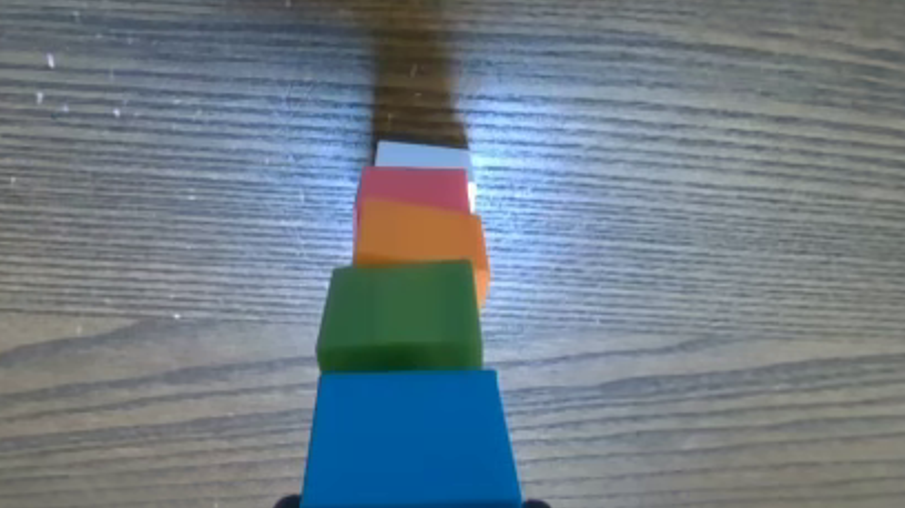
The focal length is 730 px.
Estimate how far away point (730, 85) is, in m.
0.196
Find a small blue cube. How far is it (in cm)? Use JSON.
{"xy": [411, 498], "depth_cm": 8.4}
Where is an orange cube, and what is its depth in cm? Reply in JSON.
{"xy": [407, 234], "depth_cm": 14.4}
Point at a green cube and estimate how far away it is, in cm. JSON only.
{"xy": [382, 333], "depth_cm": 11.0}
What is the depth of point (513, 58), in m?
0.193
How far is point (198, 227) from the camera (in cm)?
21.6
